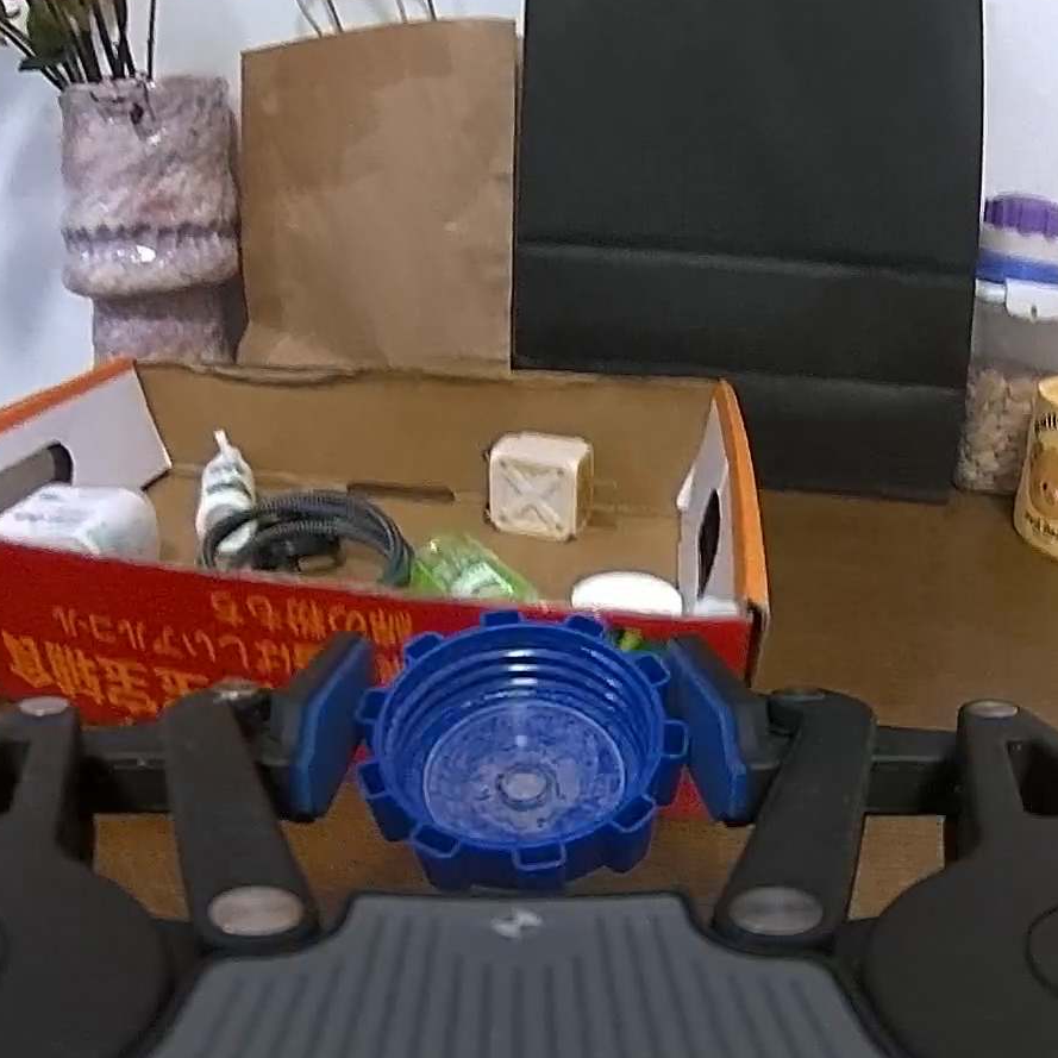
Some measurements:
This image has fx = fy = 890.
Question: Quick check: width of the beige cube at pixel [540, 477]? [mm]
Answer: 47 mm

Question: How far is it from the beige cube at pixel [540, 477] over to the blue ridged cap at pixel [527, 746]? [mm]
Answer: 278 mm

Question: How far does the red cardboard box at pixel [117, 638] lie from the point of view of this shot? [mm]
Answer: 242 mm

